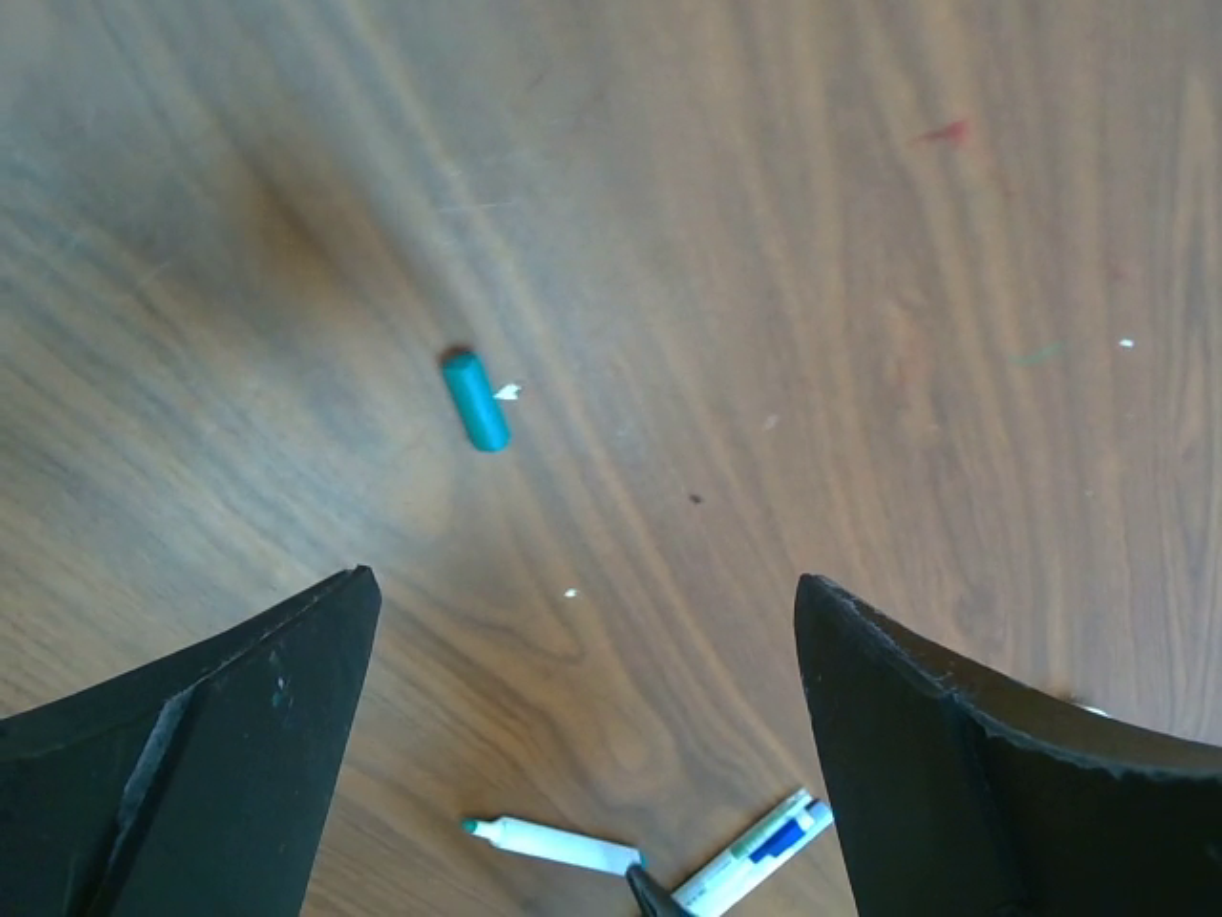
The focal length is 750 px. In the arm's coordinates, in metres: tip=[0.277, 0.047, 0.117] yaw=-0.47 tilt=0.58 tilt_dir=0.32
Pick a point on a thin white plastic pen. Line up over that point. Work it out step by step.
Thin white plastic pen: pixel (527, 839)
Where the gripper would land: (453, 410)
Error right in the image ~ 0.016 m
Error up in the image ~ -0.206 m
Image right, in the arm's axes = (cos(yaw), sin(yaw)) = (cos(-0.47), sin(-0.47)) = (0.892, -0.453)
Image up, in the arm's axes = (-sin(yaw), cos(yaw)) = (0.453, 0.892)
Move = error right * image right + error up * image up = 0.016 * (0.892, -0.453) + (-0.206) * (0.453, 0.892) = (-0.079, -0.191) m
Target = tip + move = (0.277, 0.047) + (-0.079, -0.191) = (0.198, -0.144) m
Distance to move = sqrt((-0.079)**2 + (-0.191)**2) = 0.207 m
Lined up before moving (within 0.02 m)? 0.207 >= 0.02, so no
